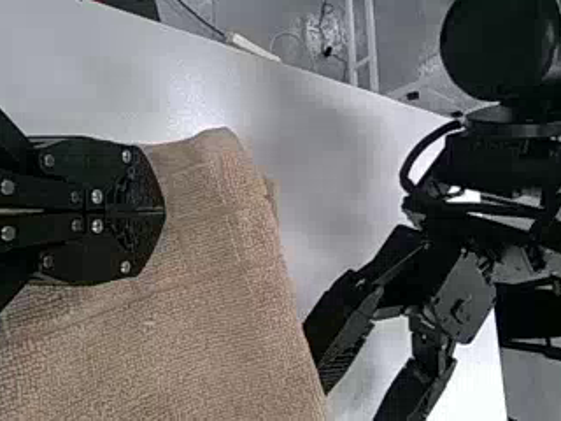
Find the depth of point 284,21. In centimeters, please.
143.6 cm, roughly.
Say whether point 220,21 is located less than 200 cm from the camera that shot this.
yep
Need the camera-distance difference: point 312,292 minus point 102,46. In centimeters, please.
by 6.9 cm
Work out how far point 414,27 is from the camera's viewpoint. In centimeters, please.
It's 197.3 cm away.
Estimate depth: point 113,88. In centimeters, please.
The depth is 23.4 cm.
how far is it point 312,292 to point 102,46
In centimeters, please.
roughly 22.4 cm
